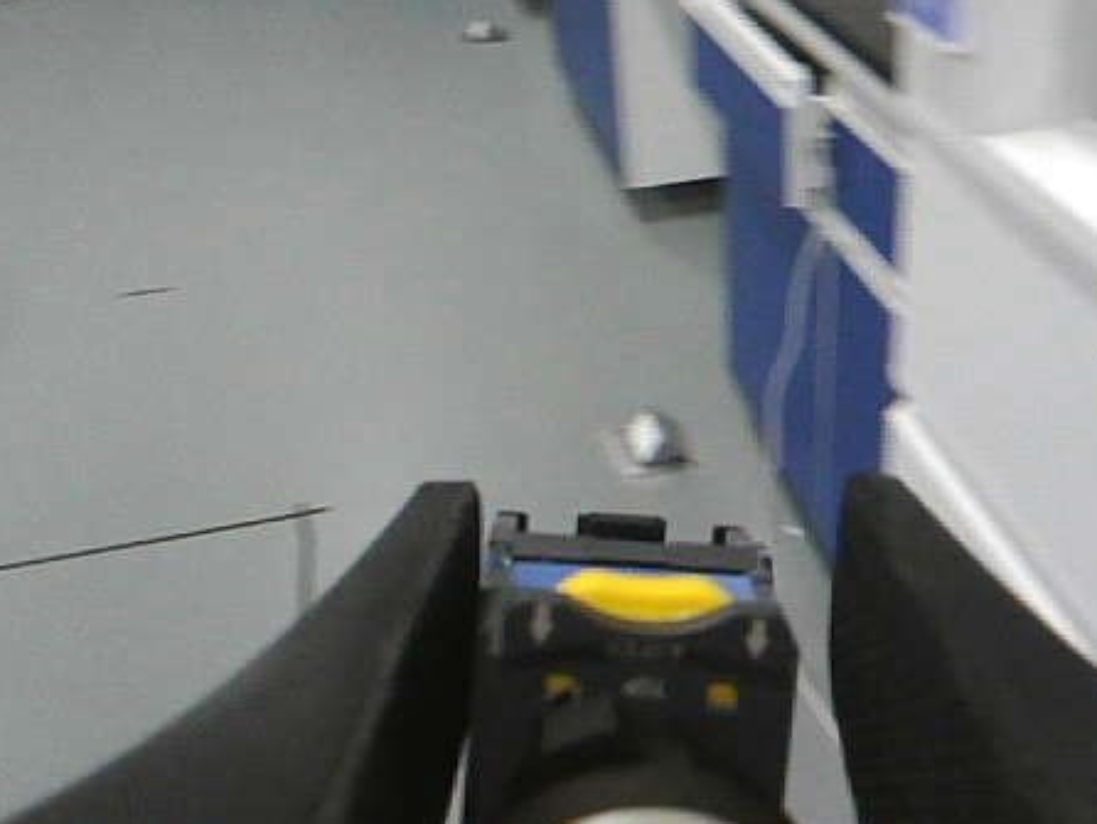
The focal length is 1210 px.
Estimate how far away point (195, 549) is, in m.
1.682
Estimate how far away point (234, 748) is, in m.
0.073
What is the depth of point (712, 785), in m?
0.102
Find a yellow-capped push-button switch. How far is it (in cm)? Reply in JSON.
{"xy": [623, 594], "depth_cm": 11.7}
